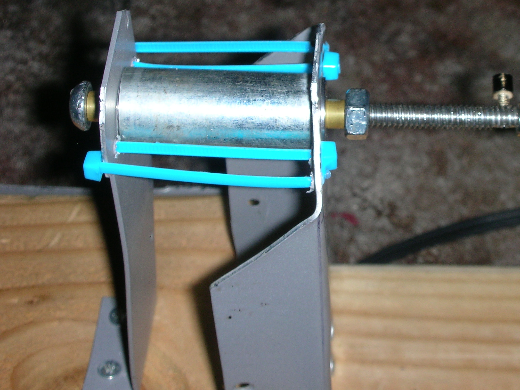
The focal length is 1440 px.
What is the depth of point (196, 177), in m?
0.315
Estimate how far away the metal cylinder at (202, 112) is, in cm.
33.6
